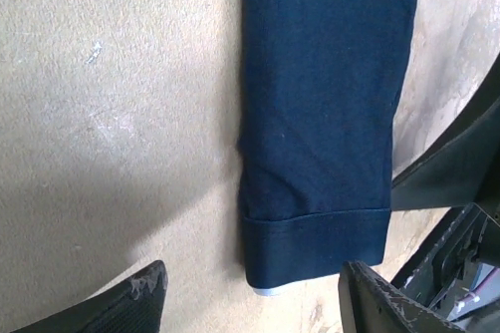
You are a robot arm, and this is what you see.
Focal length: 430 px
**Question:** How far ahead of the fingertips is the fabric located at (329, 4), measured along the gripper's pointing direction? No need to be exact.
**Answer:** Estimated 0.09 m.

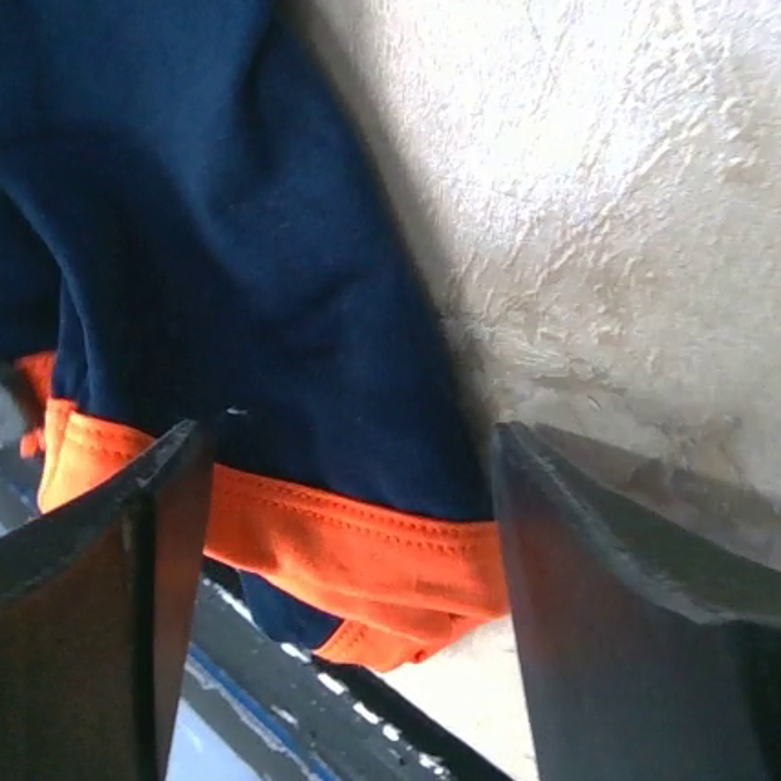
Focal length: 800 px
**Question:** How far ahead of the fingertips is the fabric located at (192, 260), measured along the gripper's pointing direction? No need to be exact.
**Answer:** Estimated 0.03 m.

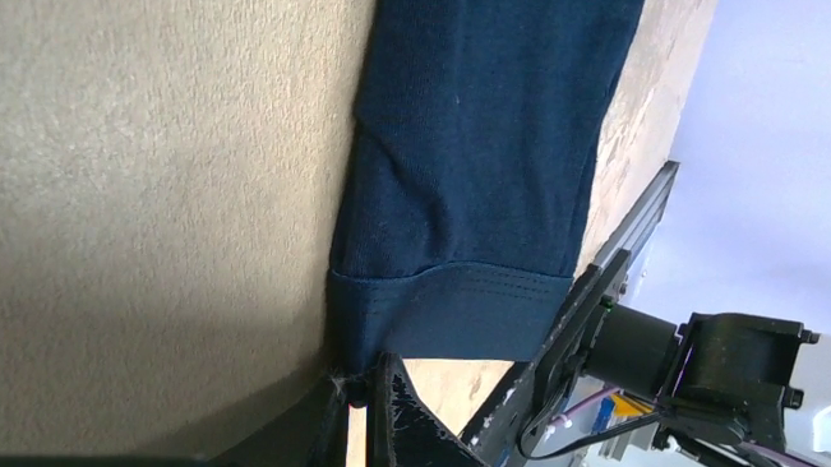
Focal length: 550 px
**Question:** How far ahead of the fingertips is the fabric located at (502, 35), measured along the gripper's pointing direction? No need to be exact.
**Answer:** Estimated 0.04 m.

